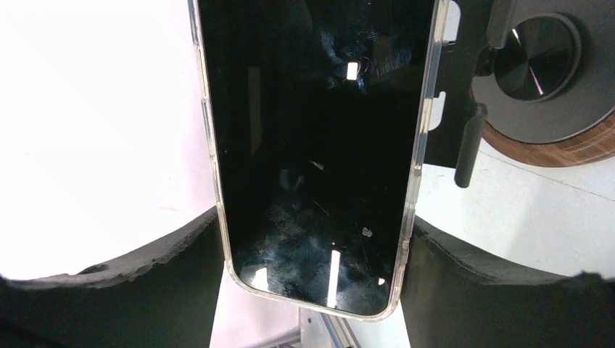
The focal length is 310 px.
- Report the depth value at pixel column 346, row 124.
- The distance from the camera to pixel column 346, row 124 is 9.5 centimeters.
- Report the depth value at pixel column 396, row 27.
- The distance from the camera to pixel column 396, row 27 is 8.2 centimeters.
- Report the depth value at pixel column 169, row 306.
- The distance from the camera to pixel column 169, row 306 is 8.3 centimeters.
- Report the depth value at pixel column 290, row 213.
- The distance from the camera to pixel column 290, row 213 is 11.3 centimeters.
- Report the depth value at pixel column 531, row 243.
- The distance from the camera to pixel column 531, row 243 is 15.4 centimeters.
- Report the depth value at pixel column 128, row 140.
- The distance from the camera to pixel column 128, row 140 is 40.6 centimeters.
